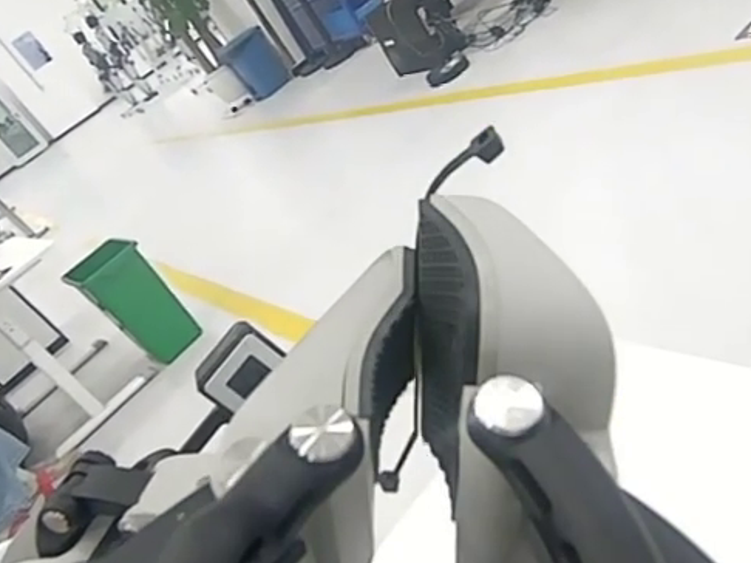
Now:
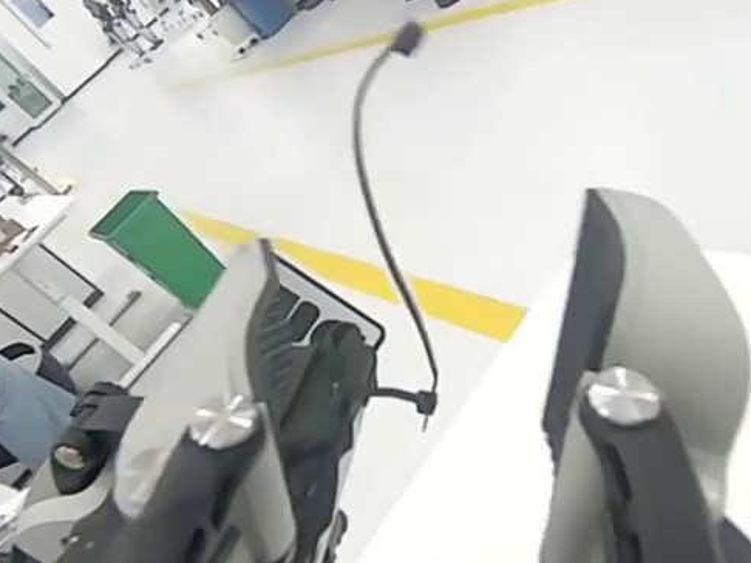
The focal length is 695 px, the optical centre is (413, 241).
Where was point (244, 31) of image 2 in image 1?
[239, 91]
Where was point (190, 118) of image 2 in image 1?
[176, 170]
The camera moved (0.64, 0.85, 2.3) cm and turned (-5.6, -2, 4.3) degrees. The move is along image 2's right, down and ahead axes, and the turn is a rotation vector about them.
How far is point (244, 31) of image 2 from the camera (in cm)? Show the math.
Match in image 1: (239, 91)
Lens distortion: small
Corrected for the turn = (239, 91) rotated by (5.6, 2, -4.3) degrees = (247, 33)
Shift in x = 247 - 244 = 3 px, too small to triangulate
Depth ≈ 568.2 cm
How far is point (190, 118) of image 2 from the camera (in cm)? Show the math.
Match in image 1: (176, 170)
Lens distortion: small
Corrected for the turn = (176, 170) rotated by (5.6, 2, -4.3) degrees = (193, 119)
Shift in x = 193 - 190 = 3 px, too small to triangulate
Depth ≈ 506.3 cm
